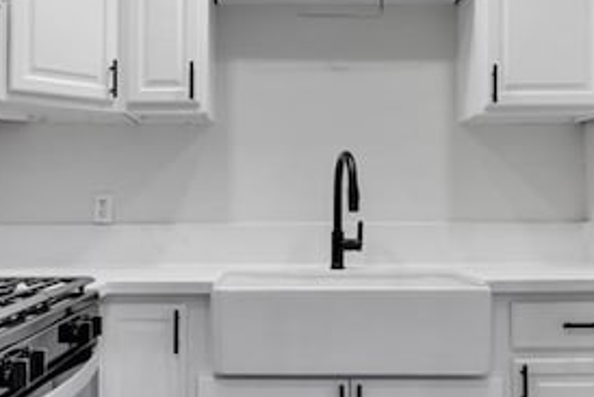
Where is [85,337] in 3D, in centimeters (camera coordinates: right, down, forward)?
(-49, 32, 175)

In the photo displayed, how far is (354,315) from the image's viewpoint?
224 centimetres

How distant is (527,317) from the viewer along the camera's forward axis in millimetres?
2338

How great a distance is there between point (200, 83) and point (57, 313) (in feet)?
4.13

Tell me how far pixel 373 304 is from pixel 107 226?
46.2 inches

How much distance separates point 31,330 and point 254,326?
3.11ft

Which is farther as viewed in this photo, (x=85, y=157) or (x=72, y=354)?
(x=85, y=157)

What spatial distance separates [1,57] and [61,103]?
9.7 inches

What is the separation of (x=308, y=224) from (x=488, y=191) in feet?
2.28

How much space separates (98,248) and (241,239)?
545 mm

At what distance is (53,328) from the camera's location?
153 centimetres

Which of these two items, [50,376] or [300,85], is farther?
[300,85]

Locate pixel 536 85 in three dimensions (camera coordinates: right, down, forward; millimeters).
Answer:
(797, -379, 2657)

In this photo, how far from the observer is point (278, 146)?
298 centimetres

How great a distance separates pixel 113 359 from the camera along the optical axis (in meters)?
2.28

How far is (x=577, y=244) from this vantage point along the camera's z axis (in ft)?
9.79

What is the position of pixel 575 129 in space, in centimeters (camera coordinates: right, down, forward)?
(105, -26, 302)

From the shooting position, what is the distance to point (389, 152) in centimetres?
299

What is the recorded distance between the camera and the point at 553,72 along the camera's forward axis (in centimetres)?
266

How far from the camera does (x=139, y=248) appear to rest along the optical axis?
2.92 metres

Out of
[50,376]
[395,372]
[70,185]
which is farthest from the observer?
[70,185]

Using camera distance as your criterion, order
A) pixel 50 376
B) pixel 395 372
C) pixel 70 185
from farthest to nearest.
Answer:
pixel 70 185, pixel 395 372, pixel 50 376
